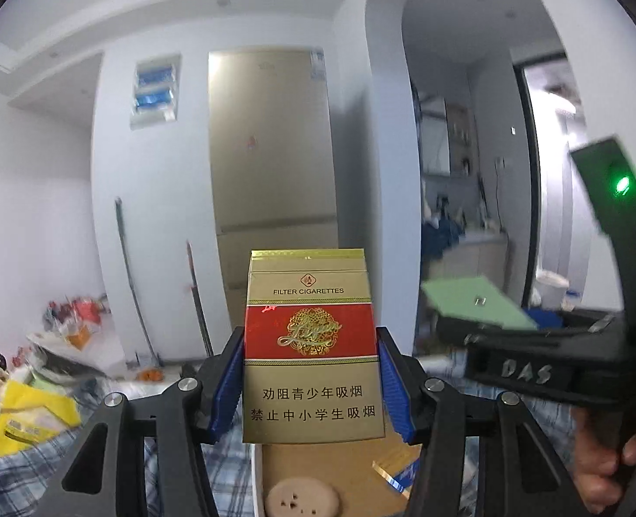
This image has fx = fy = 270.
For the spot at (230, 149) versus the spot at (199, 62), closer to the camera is the spot at (230, 149).
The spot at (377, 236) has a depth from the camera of 137.7 cm.
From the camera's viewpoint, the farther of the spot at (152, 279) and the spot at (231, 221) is the spot at (152, 279).
